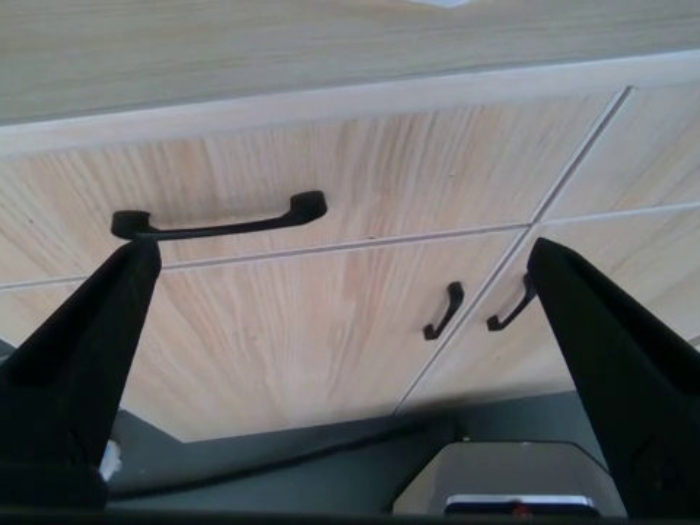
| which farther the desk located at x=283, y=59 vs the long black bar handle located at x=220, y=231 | The long black bar handle. |
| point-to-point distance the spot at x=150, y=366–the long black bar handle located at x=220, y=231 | 12.1 inches. |
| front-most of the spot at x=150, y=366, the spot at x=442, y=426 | The spot at x=150, y=366. |
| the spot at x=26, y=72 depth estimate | 8.5 inches. |
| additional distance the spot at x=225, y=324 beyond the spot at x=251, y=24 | 8.3 inches. |
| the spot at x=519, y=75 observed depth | 9.5 inches. |
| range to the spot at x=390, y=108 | 9.6 inches. |
